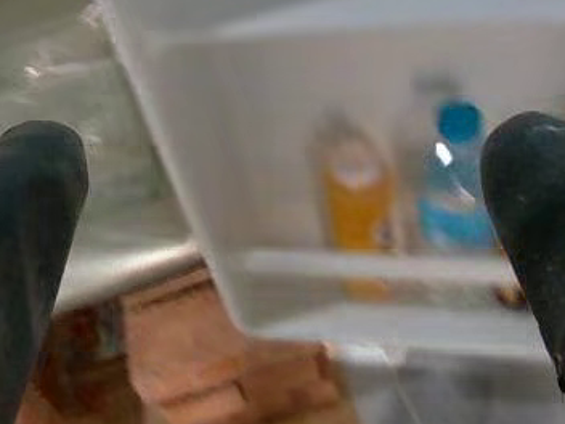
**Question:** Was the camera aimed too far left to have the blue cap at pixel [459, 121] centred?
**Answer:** yes

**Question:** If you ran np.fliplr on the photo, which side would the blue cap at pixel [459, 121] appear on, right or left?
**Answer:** left

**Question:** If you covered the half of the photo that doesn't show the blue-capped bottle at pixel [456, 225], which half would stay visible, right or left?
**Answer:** right

